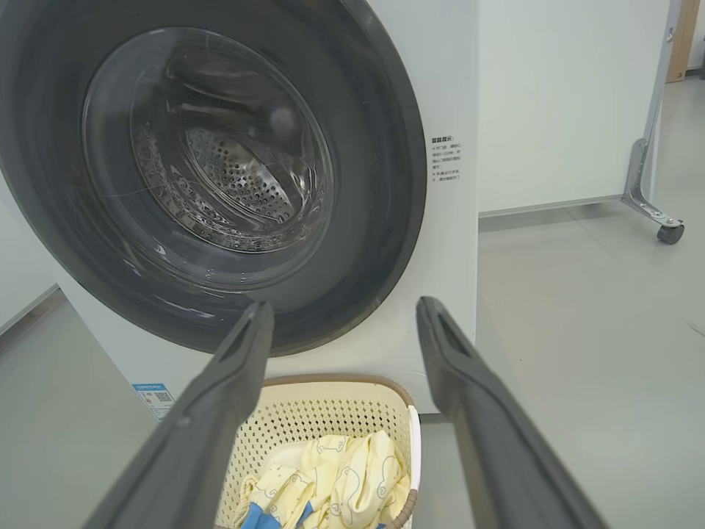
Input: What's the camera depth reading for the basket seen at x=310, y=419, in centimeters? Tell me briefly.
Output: Roughly 59 cm from the viewpoint.
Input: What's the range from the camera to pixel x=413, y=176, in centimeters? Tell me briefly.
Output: About 35 cm from the camera.
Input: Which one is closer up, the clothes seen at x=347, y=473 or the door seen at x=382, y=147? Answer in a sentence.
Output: The door is the nearer one.
